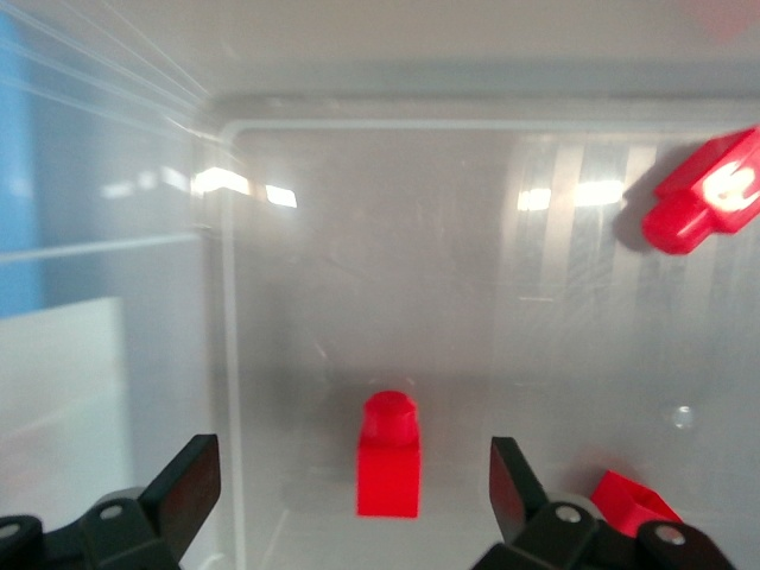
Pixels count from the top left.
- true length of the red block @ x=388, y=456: 6.2 cm.
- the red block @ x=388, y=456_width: 3.1 cm.
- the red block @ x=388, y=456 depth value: 22.0 cm.
